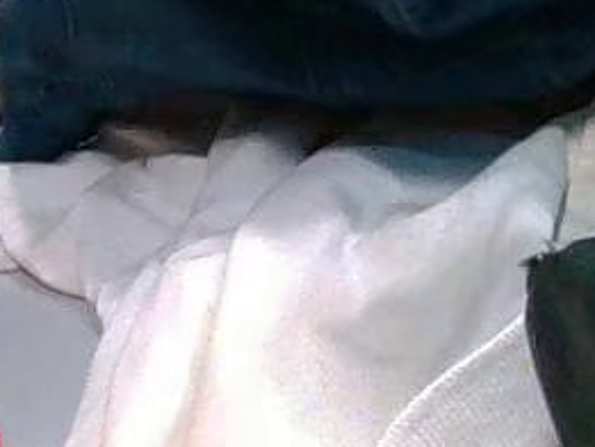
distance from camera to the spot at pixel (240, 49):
13.4 inches
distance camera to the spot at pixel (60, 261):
14.6 inches
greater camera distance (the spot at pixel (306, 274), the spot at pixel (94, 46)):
the spot at pixel (94, 46)
